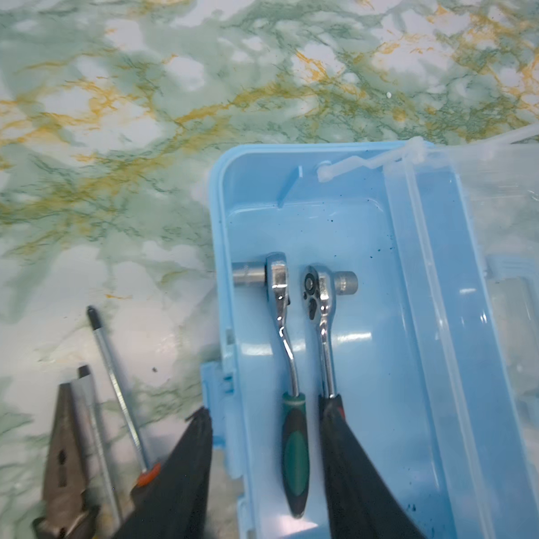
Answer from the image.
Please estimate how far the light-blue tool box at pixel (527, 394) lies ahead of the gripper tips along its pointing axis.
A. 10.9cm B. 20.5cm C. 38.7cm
A.
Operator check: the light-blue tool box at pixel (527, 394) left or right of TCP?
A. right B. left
A.
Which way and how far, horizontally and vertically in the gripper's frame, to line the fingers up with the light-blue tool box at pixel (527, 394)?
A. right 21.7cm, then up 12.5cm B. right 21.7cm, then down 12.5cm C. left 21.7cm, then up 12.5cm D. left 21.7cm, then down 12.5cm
B.
